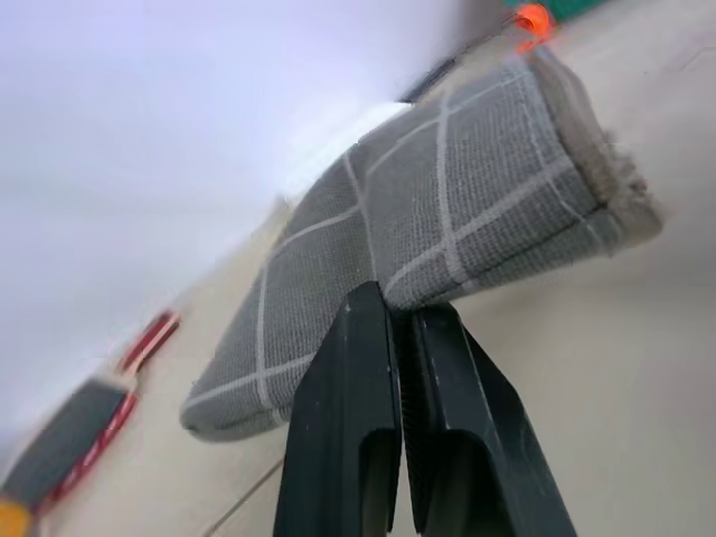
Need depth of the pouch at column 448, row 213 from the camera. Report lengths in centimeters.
8.0 centimeters.
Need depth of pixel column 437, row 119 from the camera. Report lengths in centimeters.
10.8 centimeters.
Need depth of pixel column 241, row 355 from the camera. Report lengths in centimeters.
12.1 centimeters.
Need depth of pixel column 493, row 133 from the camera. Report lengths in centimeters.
8.3 centimeters.
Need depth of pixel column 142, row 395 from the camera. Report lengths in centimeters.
43.0 centimeters.
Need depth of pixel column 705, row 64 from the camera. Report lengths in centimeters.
28.3 centimeters.
